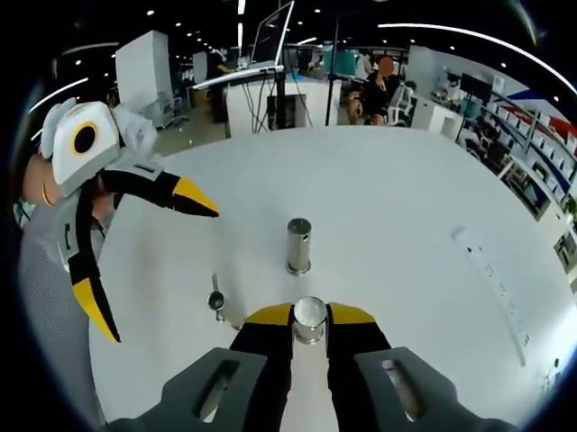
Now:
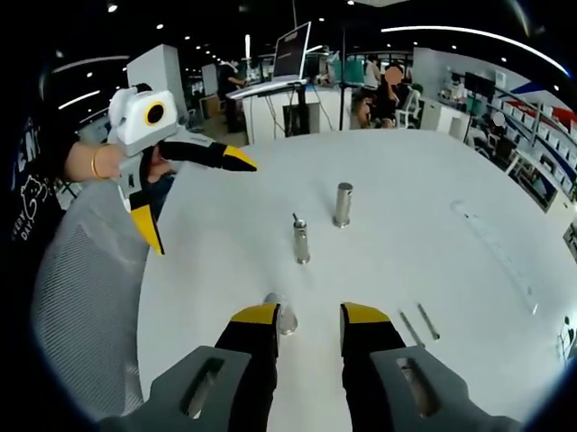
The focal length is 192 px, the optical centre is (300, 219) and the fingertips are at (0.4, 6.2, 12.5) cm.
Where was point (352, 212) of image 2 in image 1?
[313, 253]
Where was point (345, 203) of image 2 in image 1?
[302, 250]
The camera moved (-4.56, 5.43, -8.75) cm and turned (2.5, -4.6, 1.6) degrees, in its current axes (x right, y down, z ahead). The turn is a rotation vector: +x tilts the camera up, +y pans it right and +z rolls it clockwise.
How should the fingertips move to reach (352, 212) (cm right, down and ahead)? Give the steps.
Same point in image 1: (313, 253)
Lens distortion: small
Corrected for the turn = (313, 253) rotated by (-2.5, 4.6, -1.6) degrees = (330, 261)
Shift in y = 261 − 212 = 49 px
Pixels from centre = 261 − 219 = 42 px
Depth = (focal length × move down − pixels from centre × move ahead) ÷ shift = (192 × 5.43 − 42 × (-8.75)) ÷ 49 = (1042.56 − (-367.5)) ÷ 49 = 1410.06 ÷ 49 = 28.8 cm
Right of the camera ≈ 8.0 cm
Down from the camera ≈ -1.1 cm
From the fingertips = (right, down, depth) − fingertips = (8.0, -1.1, 28.8) − (0.4, 6.2, 12.5) = (7.6, -7.3, 16.3) cm
Is that point where the fingertips would close? no
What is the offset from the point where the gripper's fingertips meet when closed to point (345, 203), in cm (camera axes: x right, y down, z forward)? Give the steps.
Same point in image 1: (302, 250)
Lens distortion: small
Corrected for the turn = (302, 250) rotated by (-2.5, 4.6, -1.6) degrees = (319, 259)
Shift in y = 259 − 203 = 56 px
Pixels from centre = 259 − 219 = 40 px
Depth = (focal length × move down − pixels from centre × move ahead) ÷ shift = (192 × 5.43 − 40 × (-8.75)) ÷ 56 = (1042.56 − (-350)) ÷ 56 = 1392.56 ÷ 56 = 24.9 cm
Right of the camera ≈ 6.0 cm
Down from the camera ≈ -2.1 cm
From the fingertips = (right, down, depth) − fingertips = (6.0, -2.1, 24.9) − (0.4, 6.2, 12.5) = (5.6, -8.3, 12.4) cm
Is that point where the fingertips would close? no
